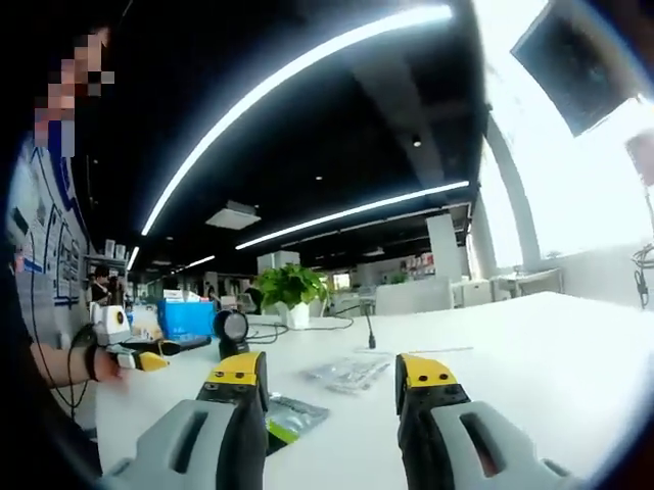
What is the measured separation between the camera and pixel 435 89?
1.683m

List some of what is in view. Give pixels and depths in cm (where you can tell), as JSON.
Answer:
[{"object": "clear plastic packet", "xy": [348, 372]}, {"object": "black scanner", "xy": [232, 333], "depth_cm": 44.2}, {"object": "counter", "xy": [532, 356]}]

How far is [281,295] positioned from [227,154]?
2.484 meters

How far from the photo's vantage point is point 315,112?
203.3 cm

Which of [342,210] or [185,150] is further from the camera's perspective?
[342,210]

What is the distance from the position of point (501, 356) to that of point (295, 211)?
14.144ft

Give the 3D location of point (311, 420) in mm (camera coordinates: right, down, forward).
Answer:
(-37, 208, 207)

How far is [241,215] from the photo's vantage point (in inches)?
153.41

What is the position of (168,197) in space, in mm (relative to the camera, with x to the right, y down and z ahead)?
(-2861, -903, 2661)

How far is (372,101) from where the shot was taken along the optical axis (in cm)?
191.8

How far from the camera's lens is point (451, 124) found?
215.9cm

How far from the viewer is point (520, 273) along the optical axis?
5.979 ft

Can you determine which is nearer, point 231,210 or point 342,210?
point 231,210

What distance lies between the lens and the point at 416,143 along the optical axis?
2.562 metres

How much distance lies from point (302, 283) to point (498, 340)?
0.768 m

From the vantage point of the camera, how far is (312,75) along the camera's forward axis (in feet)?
5.070

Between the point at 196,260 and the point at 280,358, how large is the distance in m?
6.552

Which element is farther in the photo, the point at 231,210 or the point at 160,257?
the point at 160,257
